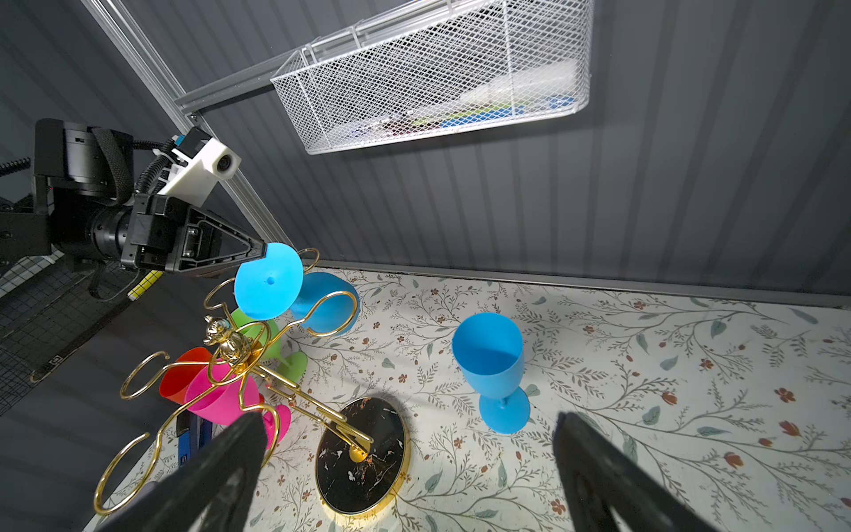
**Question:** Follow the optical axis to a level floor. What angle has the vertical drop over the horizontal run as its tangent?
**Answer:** 41°

